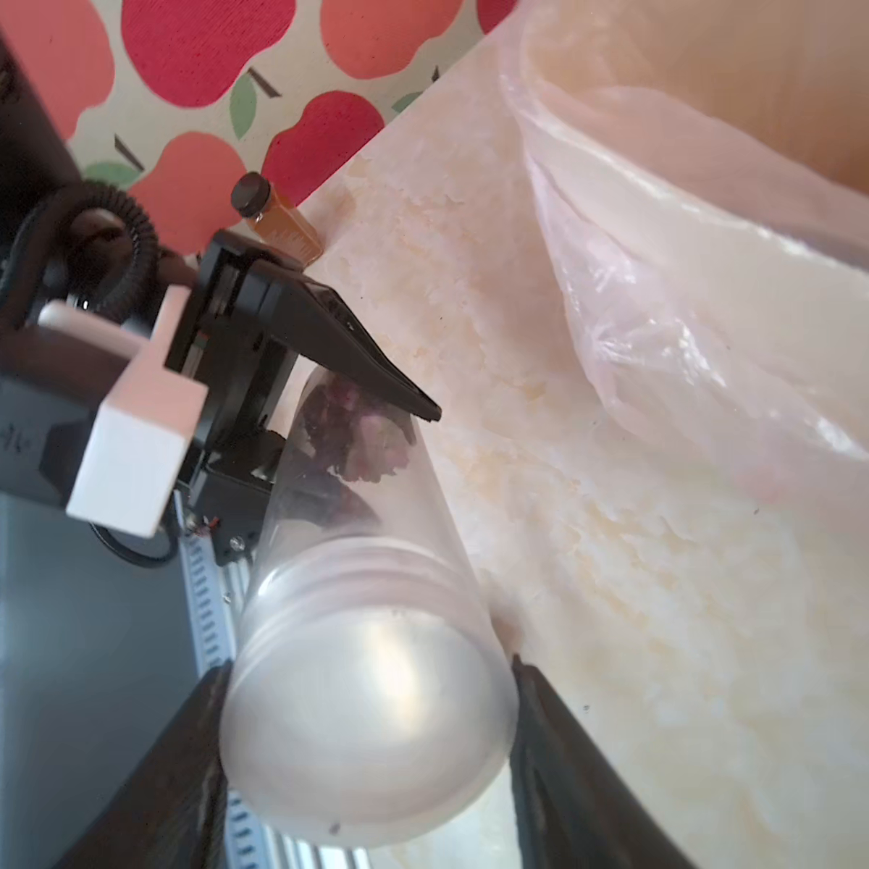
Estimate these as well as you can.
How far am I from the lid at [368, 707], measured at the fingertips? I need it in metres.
I'd put it at 0.011 m.
